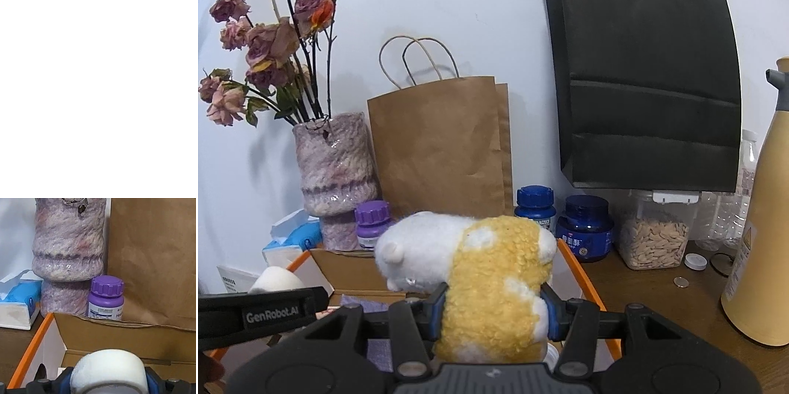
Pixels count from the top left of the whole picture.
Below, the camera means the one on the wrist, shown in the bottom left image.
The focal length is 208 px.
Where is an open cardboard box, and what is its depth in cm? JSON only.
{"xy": [110, 335], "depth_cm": 30.0}
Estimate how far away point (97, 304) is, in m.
0.335
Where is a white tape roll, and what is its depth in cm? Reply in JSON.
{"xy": [110, 381], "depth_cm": 11.4}
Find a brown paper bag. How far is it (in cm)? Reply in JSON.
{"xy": [163, 260], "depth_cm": 33.3}
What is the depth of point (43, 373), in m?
0.226
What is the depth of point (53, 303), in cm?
36.6
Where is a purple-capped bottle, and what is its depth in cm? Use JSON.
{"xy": [107, 299], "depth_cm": 33.4}
